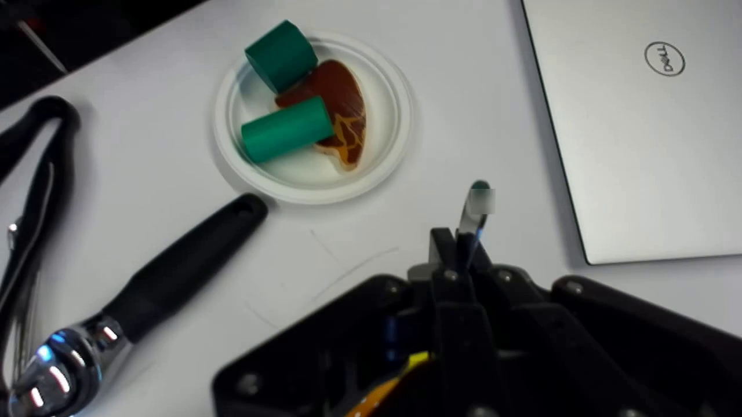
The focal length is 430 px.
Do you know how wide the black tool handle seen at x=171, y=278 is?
3.3 centimeters
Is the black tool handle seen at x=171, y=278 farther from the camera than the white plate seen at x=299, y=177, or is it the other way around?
The white plate
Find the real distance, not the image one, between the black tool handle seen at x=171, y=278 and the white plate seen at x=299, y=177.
11.2 centimeters
